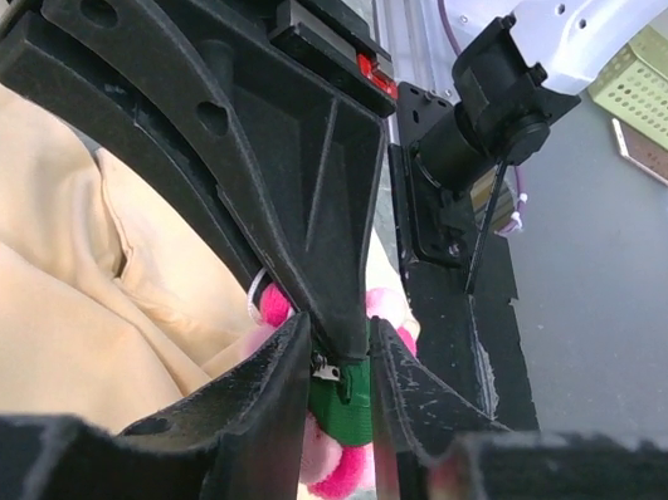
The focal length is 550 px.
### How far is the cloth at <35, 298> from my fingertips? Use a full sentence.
From the end effector fingertips to the cloth at <35, 298> it is 19.2 centimetres.

